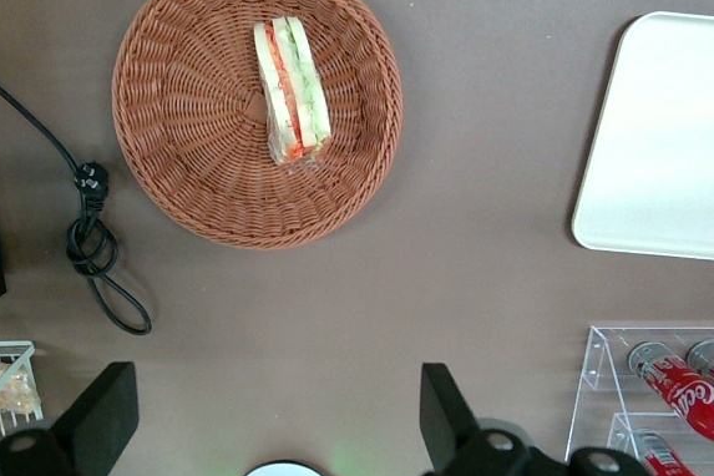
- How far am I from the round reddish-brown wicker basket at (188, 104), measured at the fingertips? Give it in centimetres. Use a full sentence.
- From the end effector fingertips to the round reddish-brown wicker basket at (188, 104) it is 42.1 cm.
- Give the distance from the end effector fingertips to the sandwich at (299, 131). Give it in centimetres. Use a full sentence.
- The distance from the fingertips to the sandwich at (299, 131) is 29.2 cm.
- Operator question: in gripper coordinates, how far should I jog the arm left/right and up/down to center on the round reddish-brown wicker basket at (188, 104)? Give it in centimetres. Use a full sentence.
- The alignment correction needed for the round reddish-brown wicker basket at (188, 104) in the tool frame is 12.7 cm left and 11.2 cm up.
